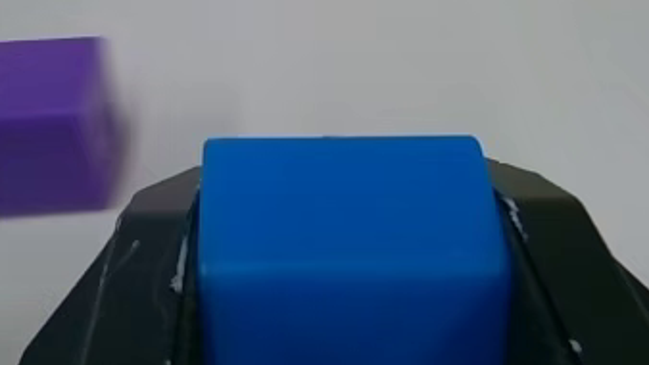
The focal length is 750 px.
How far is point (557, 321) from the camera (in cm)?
6.1
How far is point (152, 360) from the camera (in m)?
0.059
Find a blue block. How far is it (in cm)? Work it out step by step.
Position in the image: (344, 269)
Edges: (198, 281), (509, 275)
Apparent size = sqrt((509 - 198)**2 + (281 - 275)**2) = 311 px
Real size ~ 2.8 cm
Distance = focal length * real size / apparent size = 750 * 2.8 / 311 = 6.8 cm
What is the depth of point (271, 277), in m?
0.068
